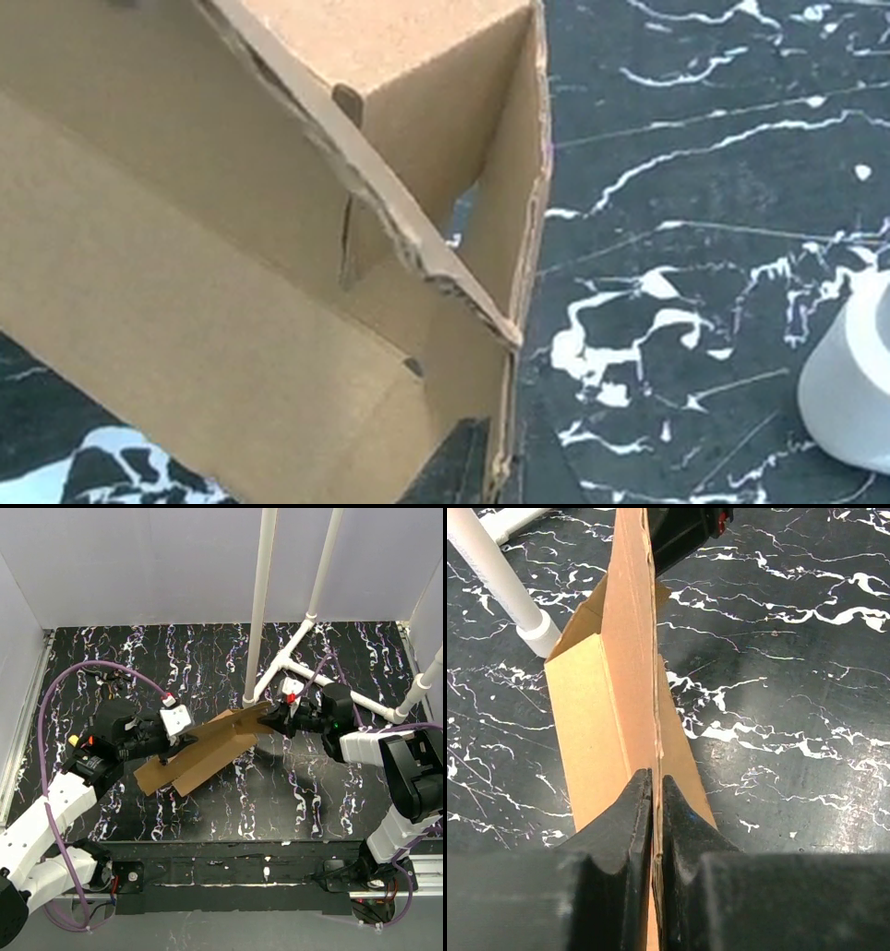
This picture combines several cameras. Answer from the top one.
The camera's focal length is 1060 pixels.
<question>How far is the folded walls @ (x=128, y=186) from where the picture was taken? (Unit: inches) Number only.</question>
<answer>8</answer>
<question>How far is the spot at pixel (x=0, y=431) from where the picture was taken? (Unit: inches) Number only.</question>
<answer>10</answer>
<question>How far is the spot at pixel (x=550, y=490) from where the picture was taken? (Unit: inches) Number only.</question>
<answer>4</answer>
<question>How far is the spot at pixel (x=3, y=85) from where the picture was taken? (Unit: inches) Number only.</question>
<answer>8</answer>
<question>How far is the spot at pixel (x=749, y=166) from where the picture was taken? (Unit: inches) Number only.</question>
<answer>12</answer>
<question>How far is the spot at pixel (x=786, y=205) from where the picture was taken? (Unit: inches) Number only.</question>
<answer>11</answer>
